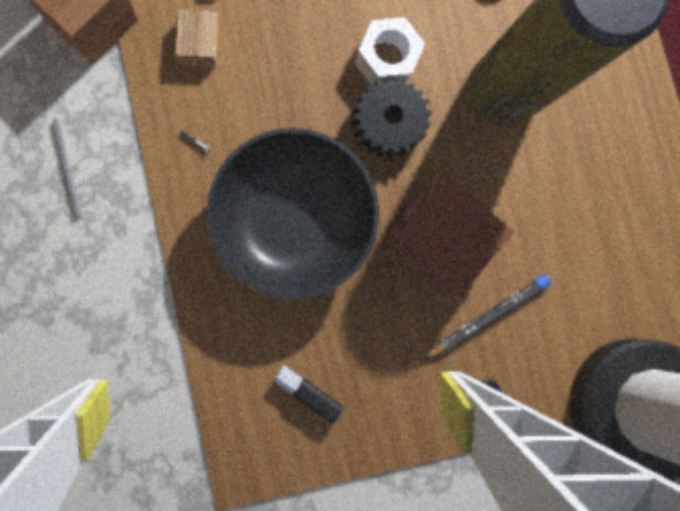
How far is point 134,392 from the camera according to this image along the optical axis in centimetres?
37.9

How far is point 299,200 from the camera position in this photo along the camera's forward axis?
1.314 feet

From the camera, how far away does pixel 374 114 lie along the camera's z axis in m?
0.398

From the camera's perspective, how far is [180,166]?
39.5cm

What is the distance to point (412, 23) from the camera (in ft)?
1.403

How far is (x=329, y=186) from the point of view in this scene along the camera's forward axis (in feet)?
1.315

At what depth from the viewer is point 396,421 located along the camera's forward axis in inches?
15.79

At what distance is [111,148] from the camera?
1.283 ft

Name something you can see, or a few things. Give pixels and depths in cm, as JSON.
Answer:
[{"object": "gear", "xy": [400, 110], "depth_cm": 40.4}, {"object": "bowl", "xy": [293, 213], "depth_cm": 39.9}, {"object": "block", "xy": [196, 37], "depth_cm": 38.9}, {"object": "nut", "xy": [394, 37], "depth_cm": 41.4}, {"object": "can", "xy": [570, 31], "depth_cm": 30.4}, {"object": "pencil", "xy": [491, 316], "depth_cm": 40.9}]
